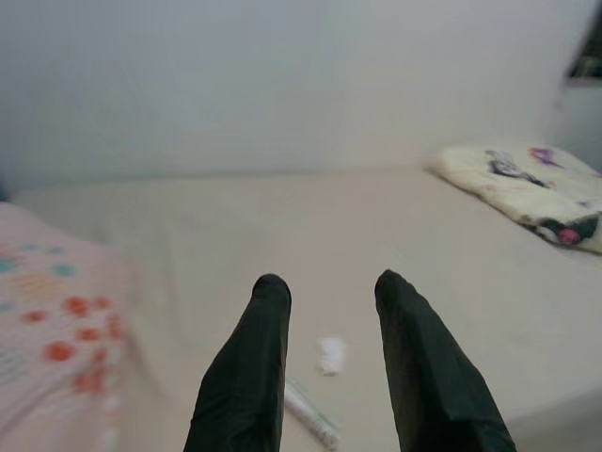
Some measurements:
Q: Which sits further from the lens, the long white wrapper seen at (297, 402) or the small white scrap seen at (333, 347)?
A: The small white scrap is the more distant one.
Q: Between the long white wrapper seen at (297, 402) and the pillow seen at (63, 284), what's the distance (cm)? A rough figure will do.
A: The distance is about 35 cm.
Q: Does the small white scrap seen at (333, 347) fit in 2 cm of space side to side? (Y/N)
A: N.
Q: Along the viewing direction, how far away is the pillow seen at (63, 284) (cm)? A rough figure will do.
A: Looks like 50 cm.
